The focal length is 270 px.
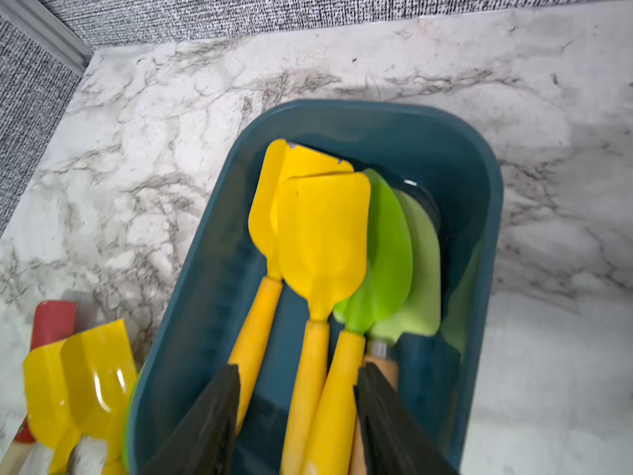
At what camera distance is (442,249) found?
0.187 meters

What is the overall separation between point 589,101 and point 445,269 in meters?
0.153

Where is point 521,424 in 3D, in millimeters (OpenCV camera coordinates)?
(114, 98, 161)

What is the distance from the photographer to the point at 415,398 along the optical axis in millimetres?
169

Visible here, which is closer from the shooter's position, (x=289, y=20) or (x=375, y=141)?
(x=375, y=141)

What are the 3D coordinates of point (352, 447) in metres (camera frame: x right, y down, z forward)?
(0.020, 0.110, 0.155)

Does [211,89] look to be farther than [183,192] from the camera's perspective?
Yes

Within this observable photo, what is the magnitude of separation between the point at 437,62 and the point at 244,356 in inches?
10.92

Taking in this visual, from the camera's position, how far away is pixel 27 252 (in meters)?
0.318

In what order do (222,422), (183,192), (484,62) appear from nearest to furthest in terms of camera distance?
1. (222,422)
2. (484,62)
3. (183,192)

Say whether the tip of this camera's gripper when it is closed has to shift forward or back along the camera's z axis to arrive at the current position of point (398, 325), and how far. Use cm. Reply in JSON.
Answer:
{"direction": "forward", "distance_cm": 7.3}

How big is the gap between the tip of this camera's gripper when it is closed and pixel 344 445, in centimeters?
7.9

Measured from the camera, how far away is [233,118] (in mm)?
286

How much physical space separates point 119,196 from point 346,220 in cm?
28.4

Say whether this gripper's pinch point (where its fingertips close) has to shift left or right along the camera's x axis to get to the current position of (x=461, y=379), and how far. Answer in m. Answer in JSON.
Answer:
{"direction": "right", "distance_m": 0.069}

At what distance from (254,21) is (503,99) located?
10.88 inches

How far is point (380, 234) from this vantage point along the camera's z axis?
17.9cm

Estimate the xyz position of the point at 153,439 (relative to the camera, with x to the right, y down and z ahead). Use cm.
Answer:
(-9.8, 11.3, 15.5)

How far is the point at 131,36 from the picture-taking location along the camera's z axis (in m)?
0.389

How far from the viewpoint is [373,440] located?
8.2 centimetres

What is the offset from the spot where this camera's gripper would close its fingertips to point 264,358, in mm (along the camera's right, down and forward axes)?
(-34, 37, 105)

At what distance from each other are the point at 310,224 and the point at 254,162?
2.45 inches

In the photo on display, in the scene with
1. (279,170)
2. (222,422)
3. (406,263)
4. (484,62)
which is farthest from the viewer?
(484,62)

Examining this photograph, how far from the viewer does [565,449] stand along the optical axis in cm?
15.5

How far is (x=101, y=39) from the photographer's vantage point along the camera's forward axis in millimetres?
413

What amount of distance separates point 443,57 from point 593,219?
16.3 cm

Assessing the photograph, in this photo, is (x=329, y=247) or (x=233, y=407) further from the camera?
(x=329, y=247)
